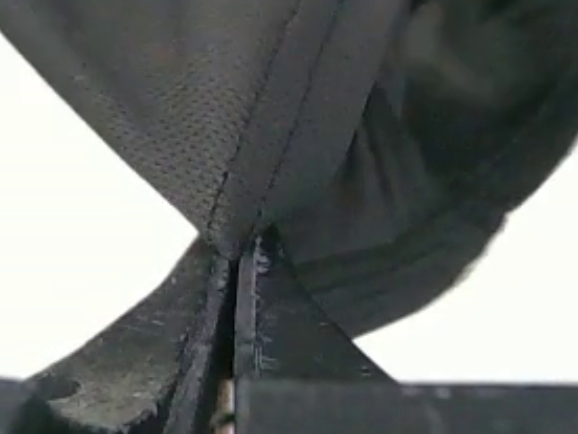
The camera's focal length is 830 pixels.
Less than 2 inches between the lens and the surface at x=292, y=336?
no
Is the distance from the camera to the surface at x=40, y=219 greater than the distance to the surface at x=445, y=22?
yes
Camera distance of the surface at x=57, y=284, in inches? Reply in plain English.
15.6 inches or so.
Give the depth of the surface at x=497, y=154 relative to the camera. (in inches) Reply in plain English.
11.4 inches.
